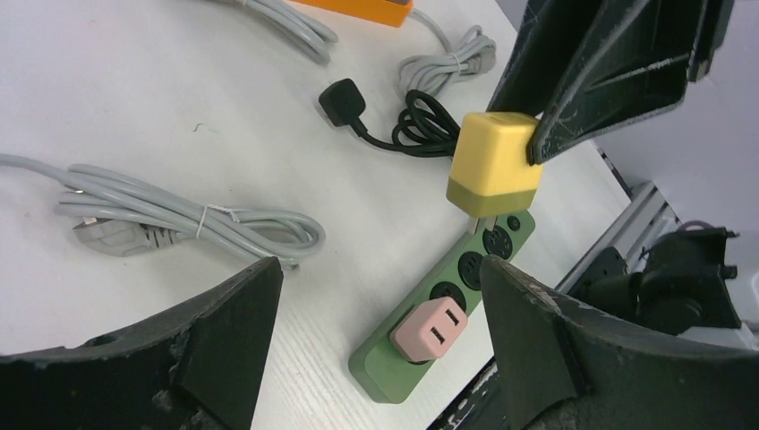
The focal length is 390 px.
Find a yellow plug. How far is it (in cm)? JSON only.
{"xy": [494, 179], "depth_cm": 17.1}
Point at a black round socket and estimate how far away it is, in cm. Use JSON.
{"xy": [470, 260], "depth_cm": 35.6}
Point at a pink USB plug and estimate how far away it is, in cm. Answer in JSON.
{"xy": [422, 338], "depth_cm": 25.3}
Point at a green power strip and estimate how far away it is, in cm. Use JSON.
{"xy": [388, 376], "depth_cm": 28.3}
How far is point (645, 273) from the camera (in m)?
0.37
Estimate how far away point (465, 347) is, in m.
0.36
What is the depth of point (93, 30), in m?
0.30
